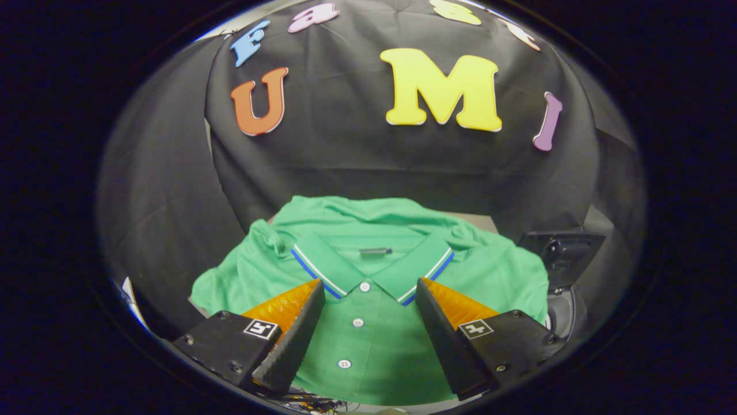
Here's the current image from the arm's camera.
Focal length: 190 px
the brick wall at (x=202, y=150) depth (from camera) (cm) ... no brick wall in view
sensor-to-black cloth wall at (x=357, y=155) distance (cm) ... 61.0
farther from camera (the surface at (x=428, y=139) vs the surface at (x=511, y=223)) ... surface at (x=511, y=223)
